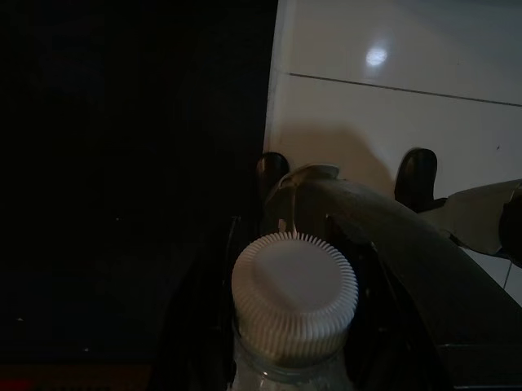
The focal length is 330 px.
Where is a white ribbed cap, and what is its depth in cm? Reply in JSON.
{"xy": [294, 284], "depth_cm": 7.1}
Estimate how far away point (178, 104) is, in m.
0.536
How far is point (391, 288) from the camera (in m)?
0.074
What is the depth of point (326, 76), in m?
0.552
